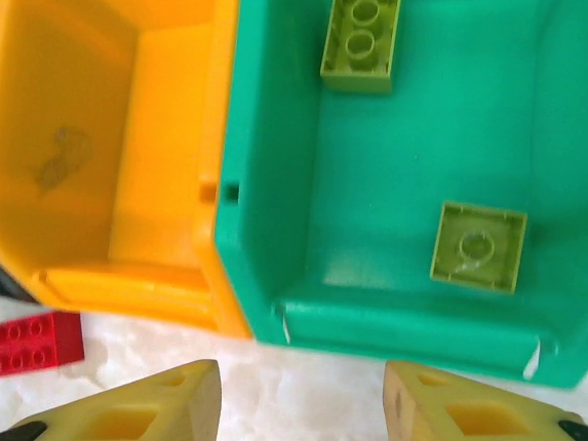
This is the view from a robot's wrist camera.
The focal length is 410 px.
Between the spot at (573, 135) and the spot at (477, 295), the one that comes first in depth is the spot at (573, 135).
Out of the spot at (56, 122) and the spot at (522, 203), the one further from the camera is the spot at (56, 122).
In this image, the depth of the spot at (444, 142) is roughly 19 centimeters.
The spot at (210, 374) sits 8 centimeters from the camera.
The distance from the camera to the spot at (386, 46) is 18 centimeters.
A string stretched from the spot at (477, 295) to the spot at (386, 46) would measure 12 centimeters.
